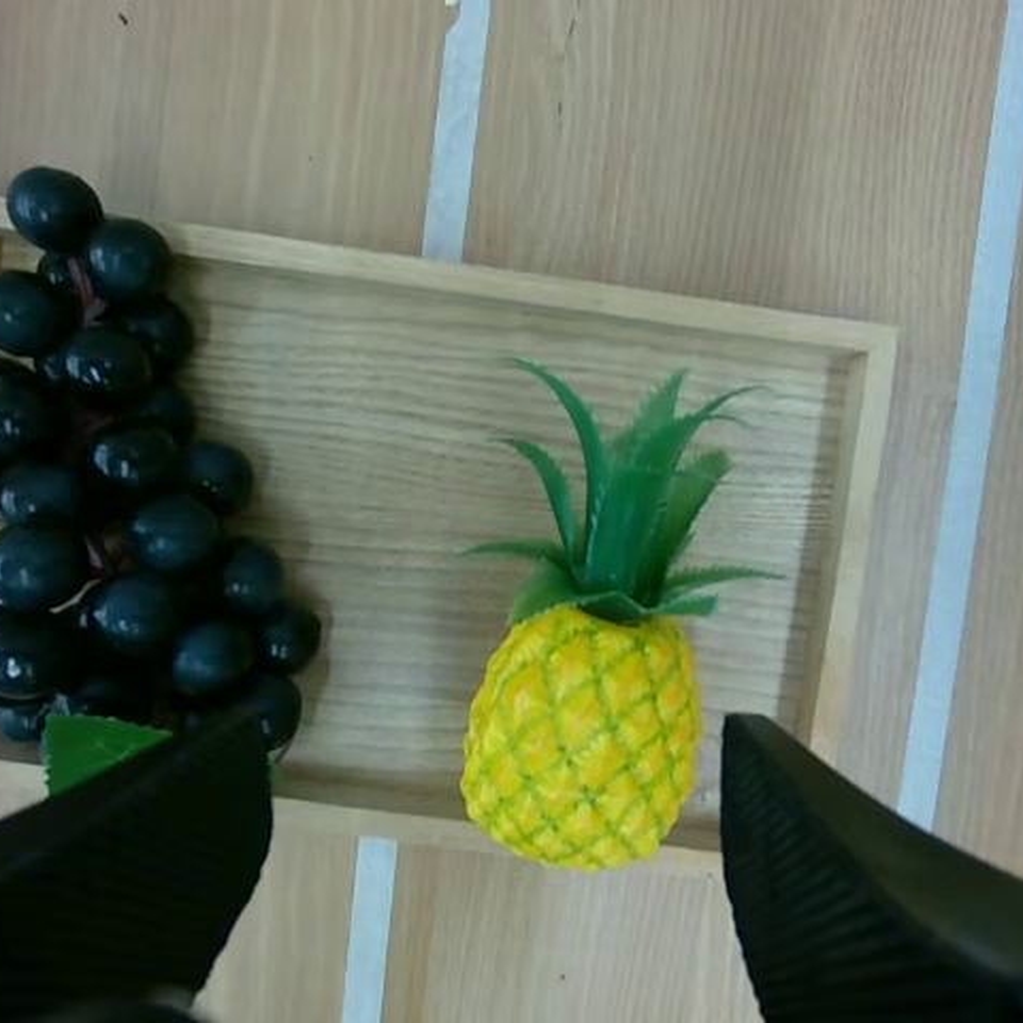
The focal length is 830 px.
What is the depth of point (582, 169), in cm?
24.3
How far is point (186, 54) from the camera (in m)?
0.24
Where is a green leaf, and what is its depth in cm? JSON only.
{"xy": [86, 747], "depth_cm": 18.4}
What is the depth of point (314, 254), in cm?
22.0
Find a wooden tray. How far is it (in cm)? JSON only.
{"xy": [352, 367], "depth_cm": 23.7}
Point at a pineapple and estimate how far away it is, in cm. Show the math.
Location: (585, 719)
Edges: (600, 867), (630, 425)
Size in pixels = sqrt((630 - 600)^2 + (867 - 425)^2) = 443 px
Physical size ≈ 10.7 cm
Depth = focal length * physical size / size in pixels = 830 * 10.7 / 443 = 20.0 cm
